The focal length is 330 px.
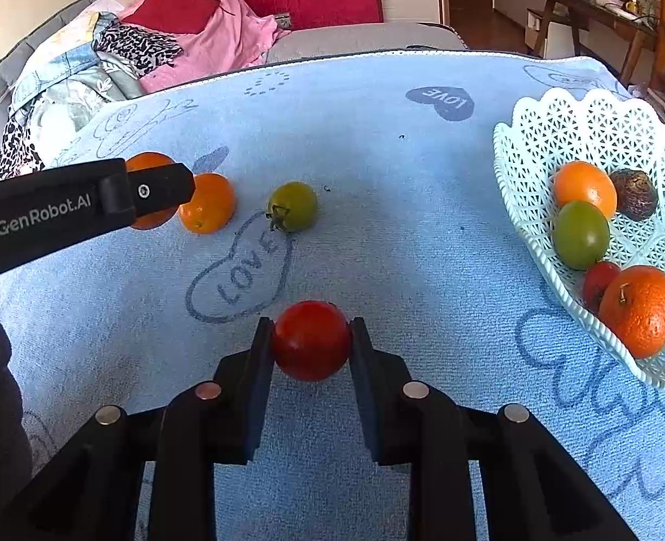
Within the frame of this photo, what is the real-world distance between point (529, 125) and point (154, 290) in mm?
252

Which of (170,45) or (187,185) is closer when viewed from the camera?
(187,185)

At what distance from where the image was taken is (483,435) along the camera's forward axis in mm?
68

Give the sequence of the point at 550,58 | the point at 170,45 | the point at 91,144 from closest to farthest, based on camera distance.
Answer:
the point at 91,144
the point at 170,45
the point at 550,58

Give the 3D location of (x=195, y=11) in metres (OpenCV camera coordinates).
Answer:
(-0.663, -1.281, 1.183)

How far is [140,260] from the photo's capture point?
0.20m

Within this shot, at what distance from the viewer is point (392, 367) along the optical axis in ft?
0.29

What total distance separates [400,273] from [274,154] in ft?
0.47

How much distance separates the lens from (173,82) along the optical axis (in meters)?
0.91

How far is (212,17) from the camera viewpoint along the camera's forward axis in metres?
1.23

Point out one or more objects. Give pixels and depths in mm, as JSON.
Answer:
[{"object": "red tomato", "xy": [312, 339], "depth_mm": 109}]

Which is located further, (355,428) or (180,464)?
(355,428)

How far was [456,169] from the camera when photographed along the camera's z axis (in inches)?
8.19

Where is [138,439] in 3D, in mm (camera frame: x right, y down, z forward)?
(-44, 41, 62)

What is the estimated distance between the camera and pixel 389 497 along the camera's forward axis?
0.11 metres

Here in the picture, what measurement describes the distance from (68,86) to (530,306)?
115.9 cm

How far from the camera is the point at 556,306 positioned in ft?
0.46

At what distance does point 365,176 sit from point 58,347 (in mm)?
240
